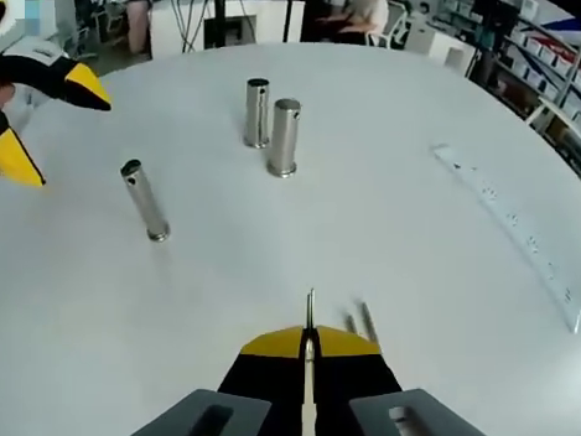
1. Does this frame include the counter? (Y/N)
Y.
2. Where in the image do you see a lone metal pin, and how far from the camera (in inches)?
(145, 202), 6 in
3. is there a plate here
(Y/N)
N.
